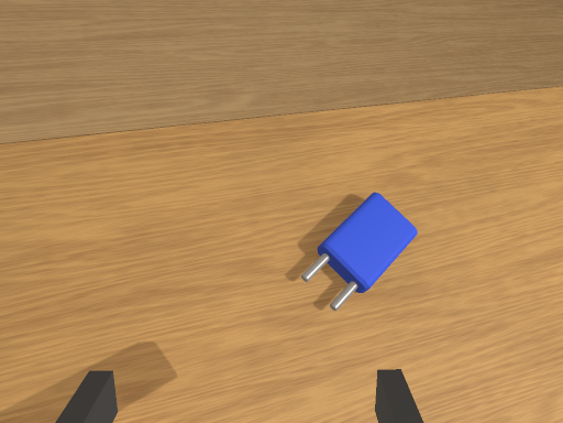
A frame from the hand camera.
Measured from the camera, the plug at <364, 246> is 0.224 meters away.
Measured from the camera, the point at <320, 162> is 0.255 meters away.
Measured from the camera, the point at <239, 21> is 1.450 meters away.
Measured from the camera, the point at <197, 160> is 0.238 meters away.
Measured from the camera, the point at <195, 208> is 0.226 meters away.
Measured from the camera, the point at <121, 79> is 1.256 meters away.
